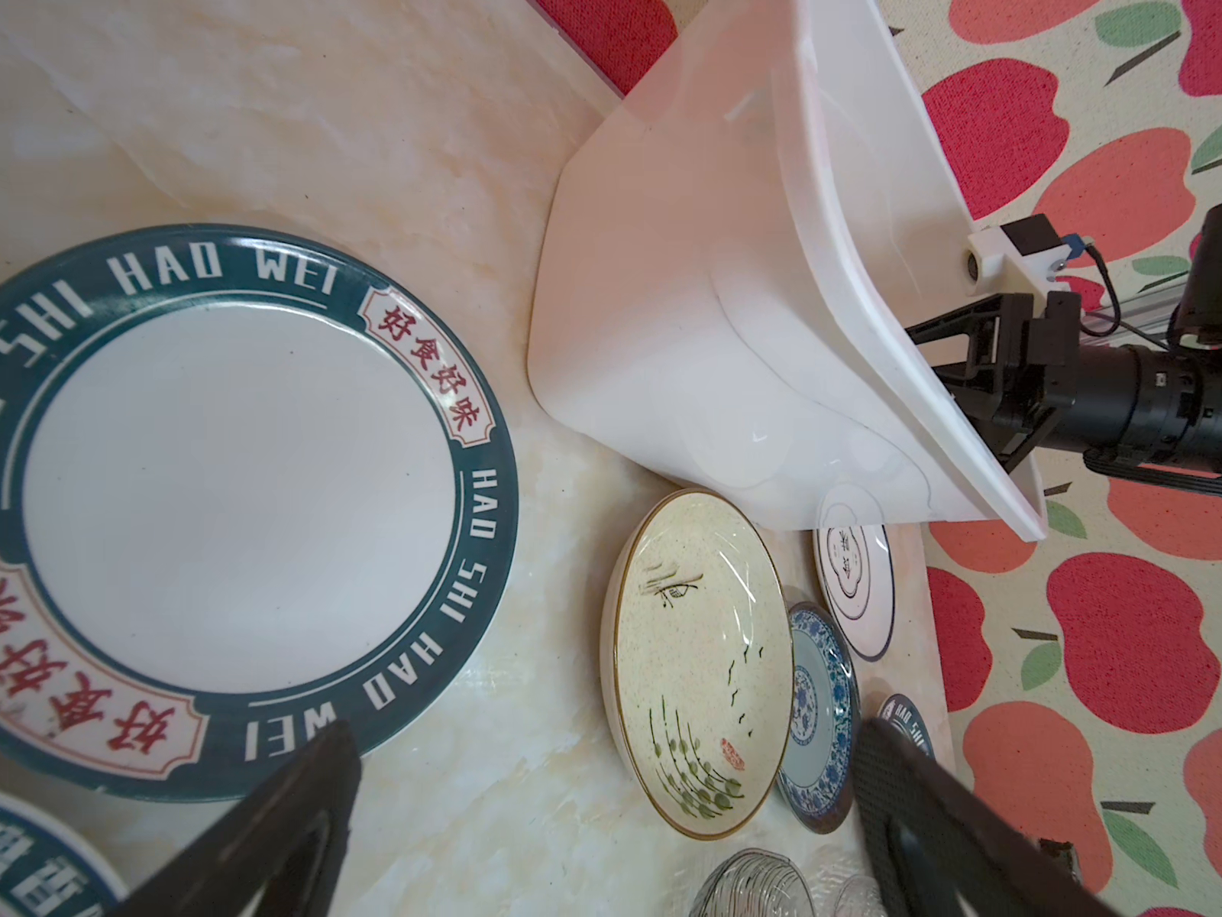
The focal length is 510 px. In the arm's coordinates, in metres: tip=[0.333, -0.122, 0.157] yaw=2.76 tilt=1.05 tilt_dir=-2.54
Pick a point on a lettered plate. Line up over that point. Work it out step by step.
Lettered plate: at (204, 472)
Where the gripper would land: (352, 693)
Offset right in the image ~ -0.056 m
Offset up in the image ~ 0.068 m
Image right, in the arm's axes = (cos(yaw), sin(yaw)) = (cos(2.76), sin(2.76)) = (-0.928, 0.372)
Image up, in the arm's axes = (-sin(yaw), cos(yaw)) = (-0.372, -0.928)
Move = offset right * image right + offset up * image up = -0.056 * (-0.928, 0.372) + 0.068 * (-0.372, -0.928) = (0.027, -0.084) m
Goal = tip + move = (0.333, -0.122) + (0.027, -0.084) = (0.360, -0.206) m
Length of the move = sqrt(0.027**2 + (-0.084)**2) = 0.088 m
Lined up to begin with (within 0.02 m)? 0.088 >= 0.02, so no
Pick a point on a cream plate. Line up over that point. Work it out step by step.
Cream plate: at (698, 641)
Where the gripper would land: (352, 693)
Offset right in the image ~ 0.210 m
Offset up in the image ~ 0.017 m
Image right, in the arm's axes = (cos(yaw), sin(yaw)) = (cos(2.76), sin(2.76)) = (-0.928, 0.372)
Image up, in the arm's axes = (-sin(yaw), cos(yaw)) = (-0.372, -0.928)
Move = offset right * image right + offset up * image up = 0.210 * (-0.928, 0.372) + 0.017 * (-0.372, -0.928) = (-0.201, 0.062) m
Goal = tip + move = (0.333, -0.122) + (-0.201, 0.062) = (0.132, -0.060) m
Length of the move = sqrt((-0.201)**2 + 0.062**2) = 0.210 m
Lined up to begin with (within 0.02 m)? 0.210 >= 0.02, so no
